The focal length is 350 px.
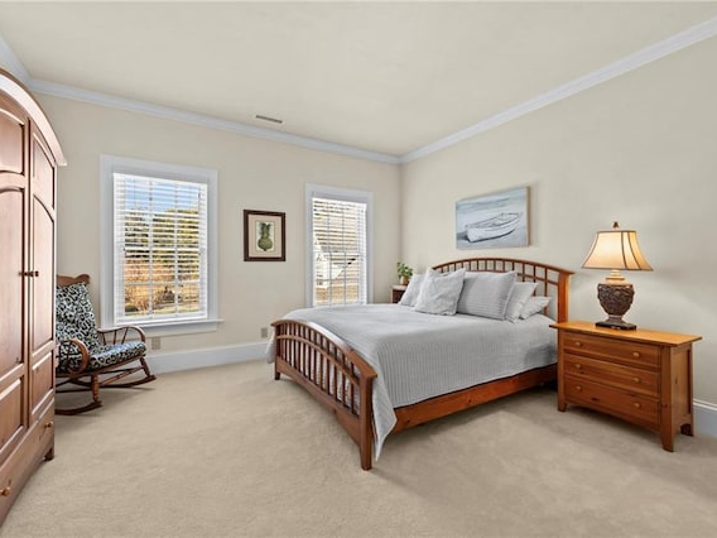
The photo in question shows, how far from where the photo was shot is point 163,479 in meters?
1.90

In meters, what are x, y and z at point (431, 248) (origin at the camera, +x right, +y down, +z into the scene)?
(0.99, -0.29, 4.92)

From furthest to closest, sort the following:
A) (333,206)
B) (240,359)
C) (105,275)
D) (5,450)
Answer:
(333,206) > (240,359) > (105,275) > (5,450)

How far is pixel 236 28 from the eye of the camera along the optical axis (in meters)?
2.46

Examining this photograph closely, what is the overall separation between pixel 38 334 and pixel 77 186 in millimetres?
2108

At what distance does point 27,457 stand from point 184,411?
44.1 inches

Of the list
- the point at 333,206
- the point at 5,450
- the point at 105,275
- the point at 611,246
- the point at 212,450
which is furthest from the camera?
the point at 333,206

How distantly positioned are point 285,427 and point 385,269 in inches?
126

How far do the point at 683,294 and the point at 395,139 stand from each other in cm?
336

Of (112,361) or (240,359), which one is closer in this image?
(112,361)

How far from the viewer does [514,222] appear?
383 centimetres

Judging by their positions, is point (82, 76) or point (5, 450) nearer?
point (5, 450)

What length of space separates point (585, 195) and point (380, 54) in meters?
2.17

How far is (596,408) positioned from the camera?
2618mm

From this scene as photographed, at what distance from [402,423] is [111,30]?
3.37 meters

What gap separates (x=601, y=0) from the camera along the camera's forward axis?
2269 mm

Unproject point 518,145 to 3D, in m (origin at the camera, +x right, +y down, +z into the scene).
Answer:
(1.68, -1.30, 3.80)

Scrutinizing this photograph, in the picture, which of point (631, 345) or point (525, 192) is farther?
point (525, 192)

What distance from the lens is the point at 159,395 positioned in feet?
10.2

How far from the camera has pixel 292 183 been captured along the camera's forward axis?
14.9 ft

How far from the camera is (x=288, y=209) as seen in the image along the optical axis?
4.52 metres

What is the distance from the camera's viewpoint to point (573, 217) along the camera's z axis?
3.36 m

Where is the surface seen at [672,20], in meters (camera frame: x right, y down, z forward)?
(2.12, -1.68, 2.48)
